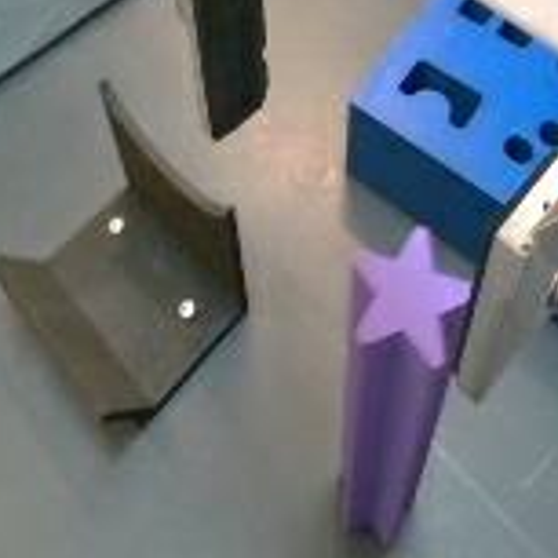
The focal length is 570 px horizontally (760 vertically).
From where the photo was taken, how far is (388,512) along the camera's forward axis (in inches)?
10.58

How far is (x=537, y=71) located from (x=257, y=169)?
8.03 inches

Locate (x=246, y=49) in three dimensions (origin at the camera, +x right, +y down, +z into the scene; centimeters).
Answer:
(-0.8, -4.5, 15.4)

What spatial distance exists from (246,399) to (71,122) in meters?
0.24

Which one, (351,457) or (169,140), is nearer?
(351,457)

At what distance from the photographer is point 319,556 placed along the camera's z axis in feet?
0.98

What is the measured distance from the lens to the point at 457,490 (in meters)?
0.31

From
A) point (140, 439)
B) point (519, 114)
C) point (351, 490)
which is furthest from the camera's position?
point (519, 114)

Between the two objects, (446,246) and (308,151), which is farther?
(308,151)

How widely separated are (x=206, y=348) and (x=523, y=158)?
224 mm

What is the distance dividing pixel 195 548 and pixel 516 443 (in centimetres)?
18.8

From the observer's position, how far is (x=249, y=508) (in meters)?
0.31

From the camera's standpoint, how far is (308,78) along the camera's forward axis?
1.544 feet

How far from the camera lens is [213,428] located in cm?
33.6

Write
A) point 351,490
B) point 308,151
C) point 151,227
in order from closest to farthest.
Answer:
point 351,490, point 151,227, point 308,151

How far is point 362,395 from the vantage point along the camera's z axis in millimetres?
205

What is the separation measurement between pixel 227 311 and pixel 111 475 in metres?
0.10

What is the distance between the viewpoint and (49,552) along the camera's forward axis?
1.015 feet

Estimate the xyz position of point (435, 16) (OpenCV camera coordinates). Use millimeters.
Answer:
(115, -144, 418)

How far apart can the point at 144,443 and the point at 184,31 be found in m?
0.29

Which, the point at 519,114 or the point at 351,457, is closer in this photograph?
the point at 351,457

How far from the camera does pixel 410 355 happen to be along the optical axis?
187 mm

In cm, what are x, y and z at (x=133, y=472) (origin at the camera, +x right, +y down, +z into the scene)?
(-8.3, 8.4, 32.7)
